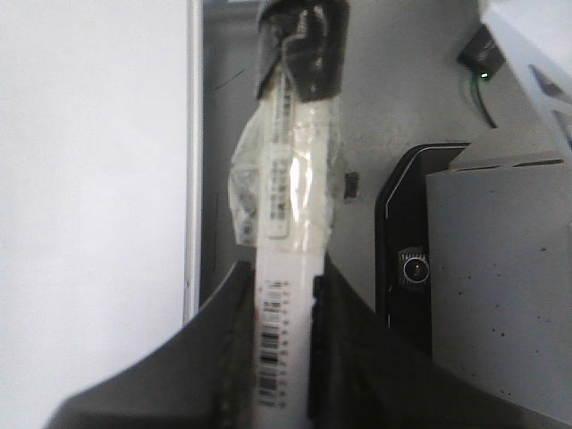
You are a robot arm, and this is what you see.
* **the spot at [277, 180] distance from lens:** 3.8 inches.
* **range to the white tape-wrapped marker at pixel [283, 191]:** 3.8 inches.
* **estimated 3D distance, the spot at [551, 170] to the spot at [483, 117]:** 22.4 inches.
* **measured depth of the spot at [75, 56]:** 13.3 inches.
